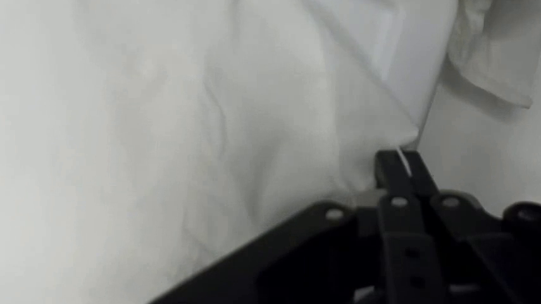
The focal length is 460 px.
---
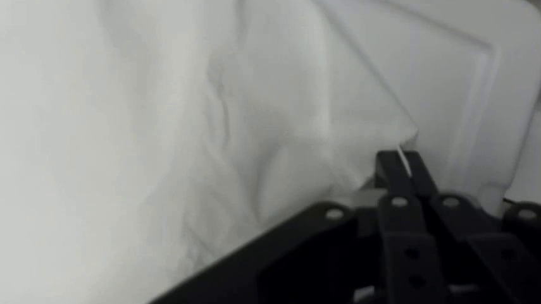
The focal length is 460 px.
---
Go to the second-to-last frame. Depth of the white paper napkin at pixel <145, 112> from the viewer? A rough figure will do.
about 16 centimeters
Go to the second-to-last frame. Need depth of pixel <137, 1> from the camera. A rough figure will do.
about 16 centimeters
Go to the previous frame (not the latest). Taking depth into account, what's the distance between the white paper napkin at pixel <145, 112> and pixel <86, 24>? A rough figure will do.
about 3 centimeters
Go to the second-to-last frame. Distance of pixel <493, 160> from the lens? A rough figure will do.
about 32 centimeters
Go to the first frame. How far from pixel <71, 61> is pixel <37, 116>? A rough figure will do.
about 2 centimeters
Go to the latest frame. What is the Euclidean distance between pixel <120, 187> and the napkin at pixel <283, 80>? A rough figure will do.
about 7 centimeters
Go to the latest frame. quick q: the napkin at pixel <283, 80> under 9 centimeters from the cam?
no
